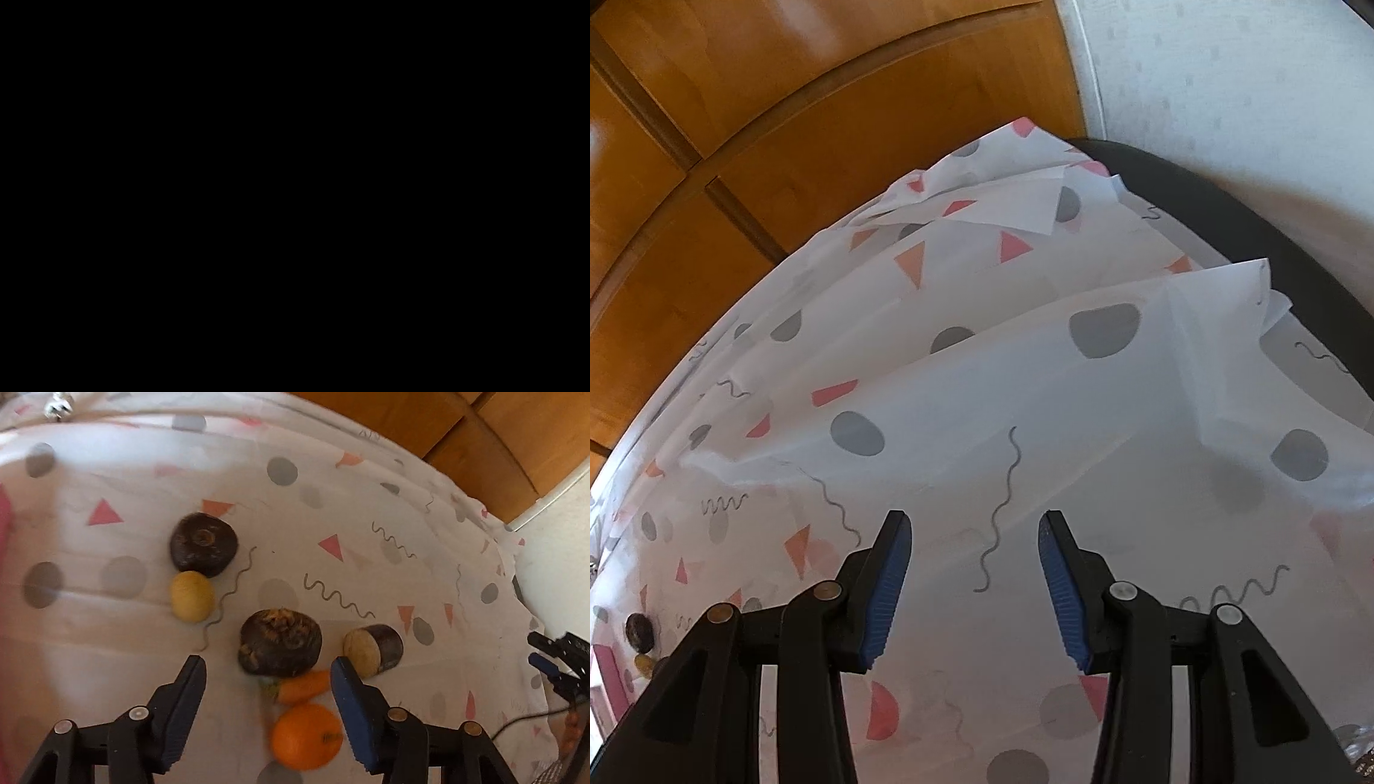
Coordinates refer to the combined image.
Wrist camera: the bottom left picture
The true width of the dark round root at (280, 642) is 1.8 inches.
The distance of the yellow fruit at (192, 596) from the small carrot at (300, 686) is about 3.1 inches.
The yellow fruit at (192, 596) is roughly 1.0 inches across.
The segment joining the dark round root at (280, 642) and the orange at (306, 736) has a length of 2.0 inches.
